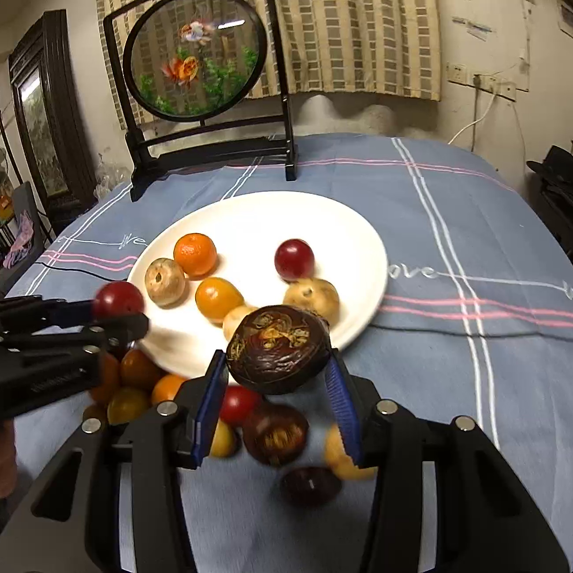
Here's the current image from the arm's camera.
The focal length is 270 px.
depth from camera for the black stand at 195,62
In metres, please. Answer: around 0.357 m
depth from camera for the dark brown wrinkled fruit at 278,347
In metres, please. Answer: around 0.106 m
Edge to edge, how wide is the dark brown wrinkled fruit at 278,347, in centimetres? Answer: around 4.1 cm
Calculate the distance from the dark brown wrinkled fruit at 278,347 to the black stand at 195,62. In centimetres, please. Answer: around 53.4 cm
